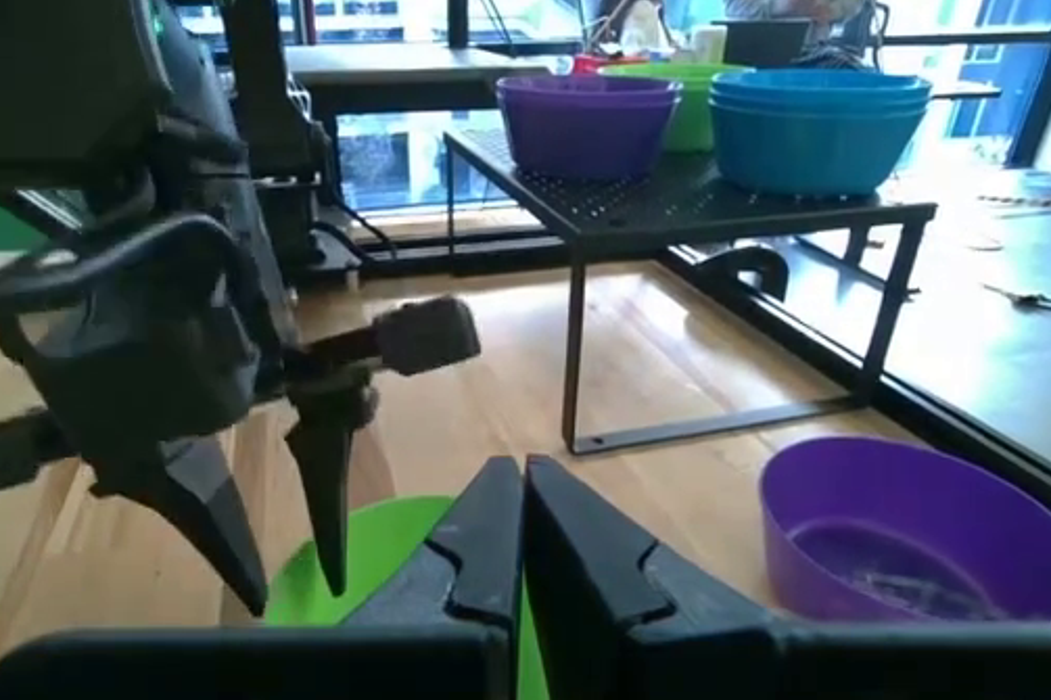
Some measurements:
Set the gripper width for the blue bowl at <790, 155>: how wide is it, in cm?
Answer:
4.5
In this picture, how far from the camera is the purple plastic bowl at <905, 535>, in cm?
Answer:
32.8
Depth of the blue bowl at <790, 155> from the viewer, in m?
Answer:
0.373
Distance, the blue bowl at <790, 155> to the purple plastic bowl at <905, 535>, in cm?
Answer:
20.7
